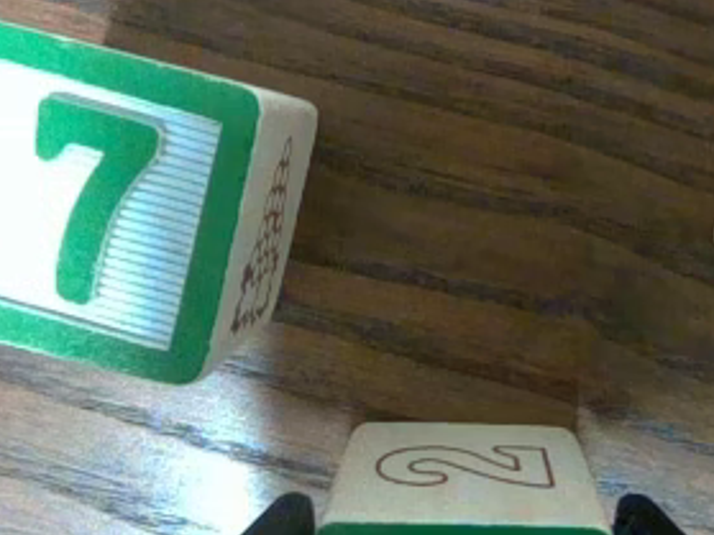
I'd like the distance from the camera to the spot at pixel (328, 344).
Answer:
about 0.112 m
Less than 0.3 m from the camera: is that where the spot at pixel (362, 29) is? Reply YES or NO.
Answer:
YES
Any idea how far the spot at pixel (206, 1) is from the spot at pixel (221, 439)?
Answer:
about 0.058 m
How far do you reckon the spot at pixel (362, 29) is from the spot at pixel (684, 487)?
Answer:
about 0.074 m
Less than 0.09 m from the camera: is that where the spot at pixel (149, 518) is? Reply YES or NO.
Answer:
NO
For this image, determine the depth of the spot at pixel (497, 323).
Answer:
about 0.109 m
